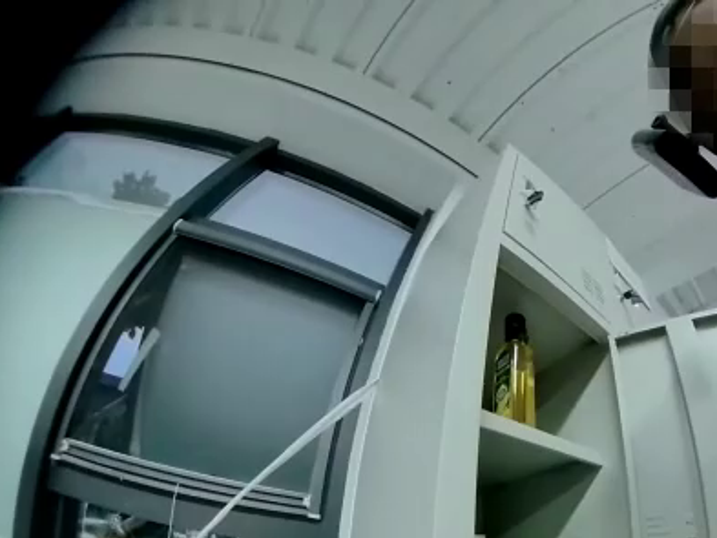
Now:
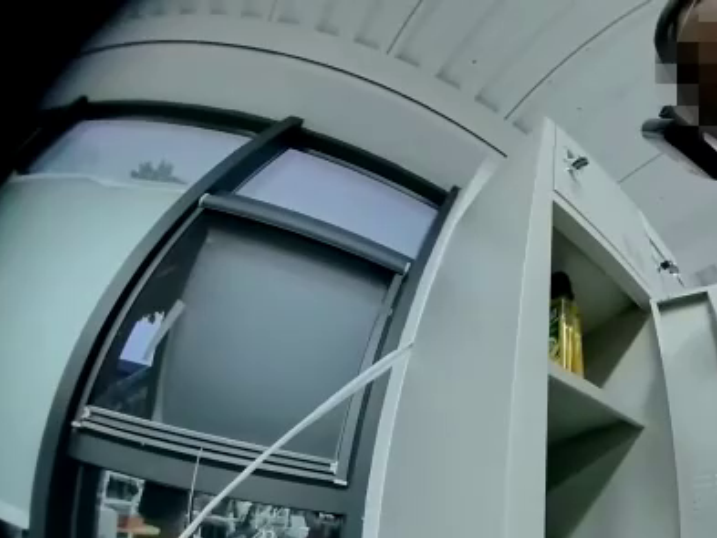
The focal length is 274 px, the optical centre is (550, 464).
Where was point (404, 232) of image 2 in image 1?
[376, 257]
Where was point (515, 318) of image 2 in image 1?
[443, 391]
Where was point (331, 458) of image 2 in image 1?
[304, 492]
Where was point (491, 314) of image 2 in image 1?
[429, 378]
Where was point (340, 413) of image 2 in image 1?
[312, 447]
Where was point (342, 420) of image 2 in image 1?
[314, 454]
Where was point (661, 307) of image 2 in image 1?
[619, 343]
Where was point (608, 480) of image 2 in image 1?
[569, 518]
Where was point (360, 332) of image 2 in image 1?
[331, 363]
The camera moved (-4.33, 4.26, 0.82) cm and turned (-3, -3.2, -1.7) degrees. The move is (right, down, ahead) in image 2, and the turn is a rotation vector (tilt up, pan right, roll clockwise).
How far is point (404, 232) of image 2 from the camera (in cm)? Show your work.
Match in image 1: (376, 257)
Lens distortion: too large to triangulate
Depth by eye ≈ 92.8 cm
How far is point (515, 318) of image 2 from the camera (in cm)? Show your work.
Match in image 1: (443, 391)
Lens distortion: too large to triangulate
Depth by eye ≈ 19.5 cm
